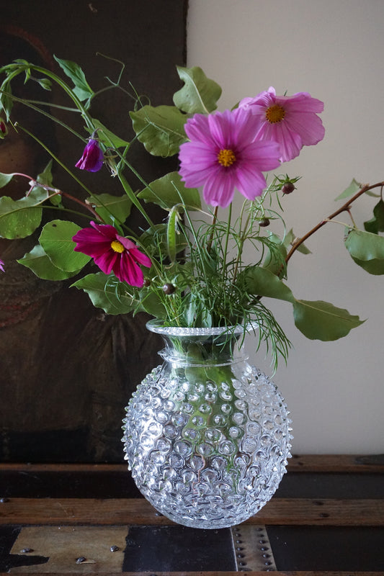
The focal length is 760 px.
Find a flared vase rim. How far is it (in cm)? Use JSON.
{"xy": [197, 331], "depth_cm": 71.7}
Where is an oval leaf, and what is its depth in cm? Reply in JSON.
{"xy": [323, 320], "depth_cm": 78.4}
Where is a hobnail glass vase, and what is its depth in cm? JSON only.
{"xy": [206, 430], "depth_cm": 72.1}
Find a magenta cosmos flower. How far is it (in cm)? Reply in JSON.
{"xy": [226, 156], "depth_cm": 59.9}
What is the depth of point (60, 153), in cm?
90.7
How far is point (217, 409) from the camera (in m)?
0.727
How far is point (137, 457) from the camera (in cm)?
74.8
